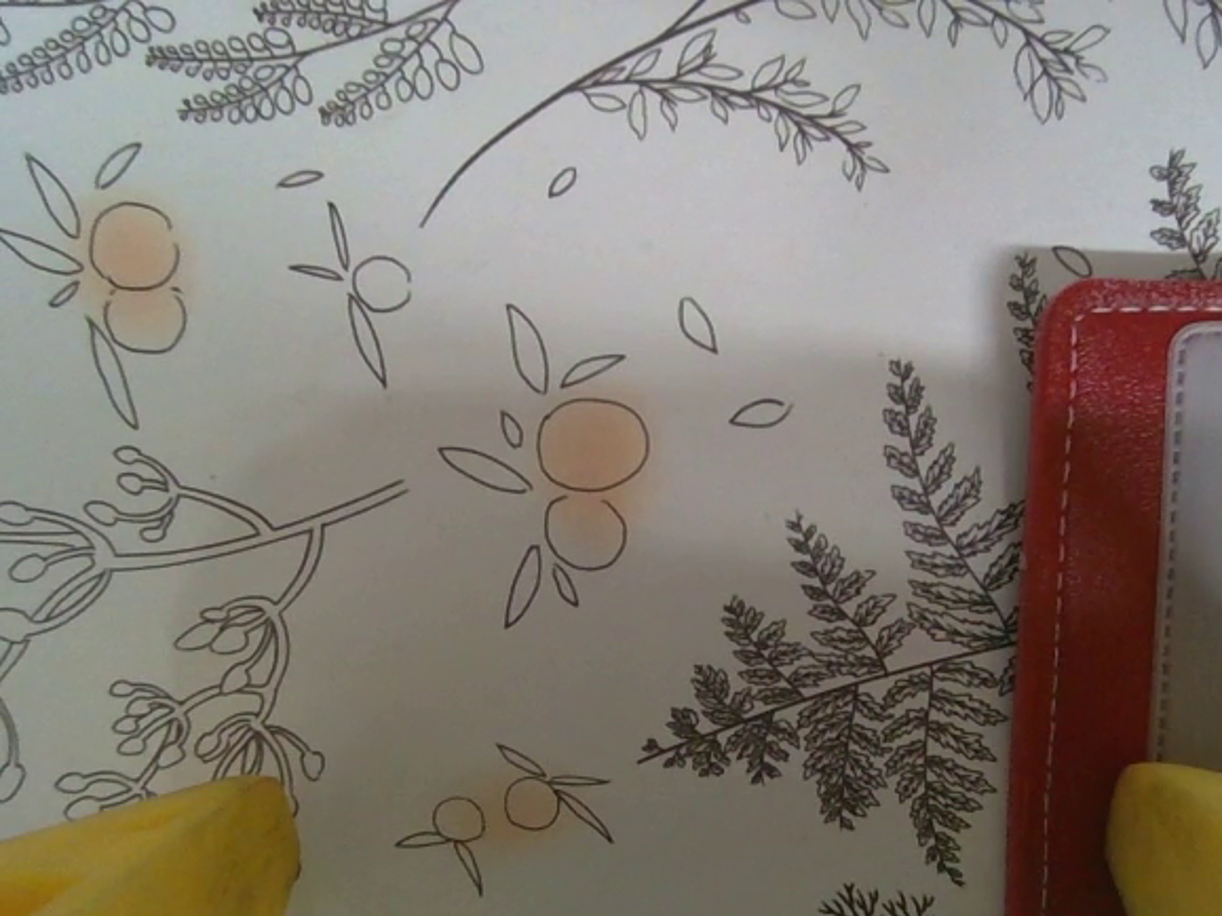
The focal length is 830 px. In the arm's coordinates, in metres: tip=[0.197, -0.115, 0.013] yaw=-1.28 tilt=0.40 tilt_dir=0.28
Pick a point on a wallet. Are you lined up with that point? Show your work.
Wallet: pixel (1185, 638)
Where the gripper would land: (697, 795)
Gap right in the picture ≈ 0.054 m
Gap up in the picture ≈ 0.019 m
Picture right, in the arm's axes = (cos(yaw), sin(yaw)) = (cos(-1.28), sin(-1.28)) = (0.287, -0.958)
Picture up, in the arm's axes = (-sin(yaw), cos(yaw)) = (0.958, 0.287)
Move = gap right × picture right + gap up × picture up = 0.054 × (0.287, -0.958) + 0.019 × (0.958, 0.287) = (0.034, -0.046) m
Target = tip + move = (0.197, -0.115) + (0.034, -0.046) = (0.231, -0.161) m
Length of the move = √(0.034² + (-0.046)²) = 0.057 m
Lined up (within 0.02 m)? 0.057 ≥ 0.02, so no
